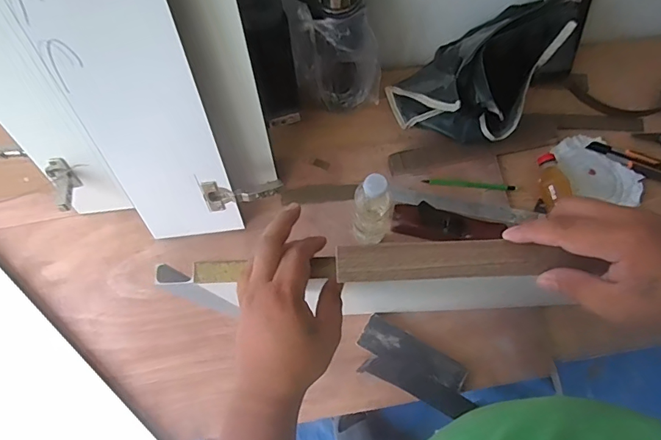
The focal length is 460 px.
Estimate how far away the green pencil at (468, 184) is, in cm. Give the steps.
Opposite edges: (422, 180), (516, 188)
Actual size parallel to the image plane ≈ 17.1 cm
Apparent size = sqrt((516 - 422)^2 + (188 - 180)^2) = 94 px
Distance = focal length * actual size / apparent size = 460 * 17.1 / 94 = 83.7 cm
